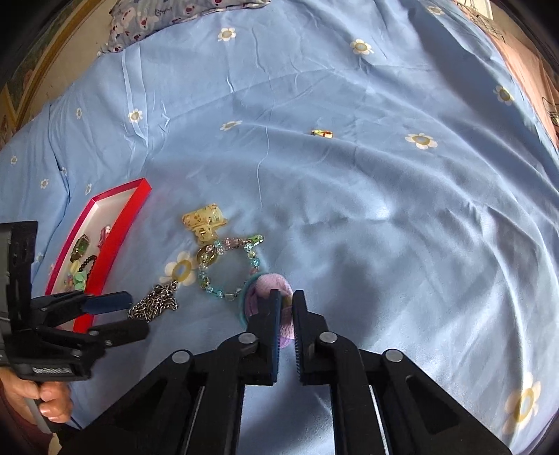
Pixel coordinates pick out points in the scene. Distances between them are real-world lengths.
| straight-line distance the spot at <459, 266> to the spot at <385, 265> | 0.061m. |
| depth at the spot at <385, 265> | 0.137m. |
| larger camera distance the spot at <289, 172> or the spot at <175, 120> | The spot at <175, 120>. |
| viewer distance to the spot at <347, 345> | 0.072m. |
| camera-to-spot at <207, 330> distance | 0.141m. |
